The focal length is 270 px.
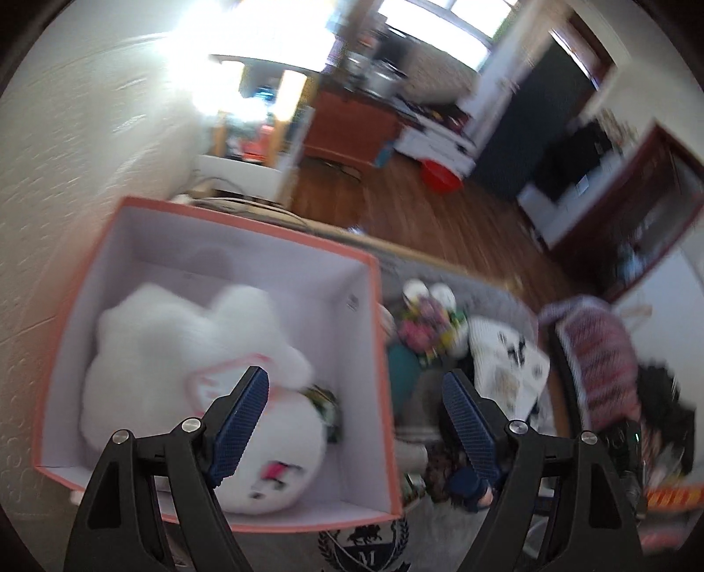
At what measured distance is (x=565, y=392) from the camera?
3.642ft

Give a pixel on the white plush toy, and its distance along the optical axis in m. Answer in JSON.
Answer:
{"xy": [176, 370], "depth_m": 0.164}

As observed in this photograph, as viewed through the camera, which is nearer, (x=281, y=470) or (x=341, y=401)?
(x=281, y=470)

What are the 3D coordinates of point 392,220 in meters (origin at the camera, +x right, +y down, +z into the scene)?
(0.211, -0.396, 1.371)

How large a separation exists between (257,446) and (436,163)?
2243 mm

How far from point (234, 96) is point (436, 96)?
1.926 m

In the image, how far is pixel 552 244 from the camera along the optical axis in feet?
7.323

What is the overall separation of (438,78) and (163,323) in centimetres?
231.9

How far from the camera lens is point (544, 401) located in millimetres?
485

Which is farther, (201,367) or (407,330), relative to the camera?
(407,330)

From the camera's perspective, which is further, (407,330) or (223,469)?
(407,330)

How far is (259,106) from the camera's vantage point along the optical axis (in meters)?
0.476

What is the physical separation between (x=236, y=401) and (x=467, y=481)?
410mm

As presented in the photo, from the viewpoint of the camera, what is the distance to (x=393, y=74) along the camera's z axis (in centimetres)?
98.4

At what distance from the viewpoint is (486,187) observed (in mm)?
2412

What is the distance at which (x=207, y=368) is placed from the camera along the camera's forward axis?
0.177 meters

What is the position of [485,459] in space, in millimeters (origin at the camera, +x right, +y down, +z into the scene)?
(42, 51, 67)

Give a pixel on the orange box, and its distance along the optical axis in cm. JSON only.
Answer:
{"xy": [379, 353], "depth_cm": 28.9}

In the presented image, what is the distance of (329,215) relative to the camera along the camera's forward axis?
1205mm
